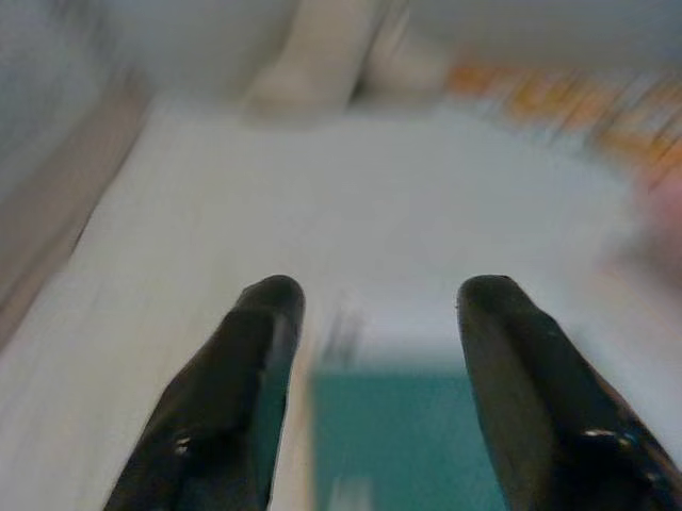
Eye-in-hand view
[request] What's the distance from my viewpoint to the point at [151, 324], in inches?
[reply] Roughly 15.3 in
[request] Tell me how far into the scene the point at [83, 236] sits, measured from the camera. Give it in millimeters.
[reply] Roughly 536 mm
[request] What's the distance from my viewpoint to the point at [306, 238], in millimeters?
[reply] Roughly 505 mm
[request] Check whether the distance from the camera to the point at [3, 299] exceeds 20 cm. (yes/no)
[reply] Yes
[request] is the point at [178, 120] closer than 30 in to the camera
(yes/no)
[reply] No
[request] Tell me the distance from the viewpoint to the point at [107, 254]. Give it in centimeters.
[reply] Roughly 49.5 cm
